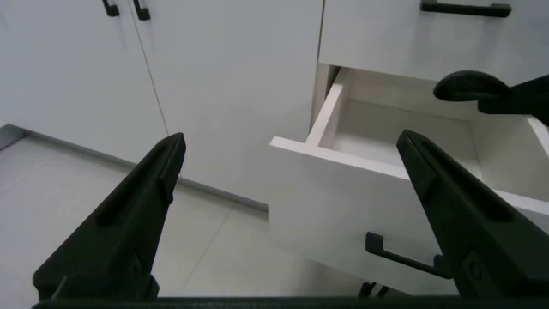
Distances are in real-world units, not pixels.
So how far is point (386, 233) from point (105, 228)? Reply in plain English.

The Euclidean distance from point (386, 233) to point (105, 228) measures 32.6cm.

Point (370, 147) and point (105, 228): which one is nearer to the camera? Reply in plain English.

Comparing point (370, 147) with point (105, 228), the nearer to the camera is point (105, 228).

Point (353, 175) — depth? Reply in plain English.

Measured from the camera, point (353, 175) is 29.9cm away.

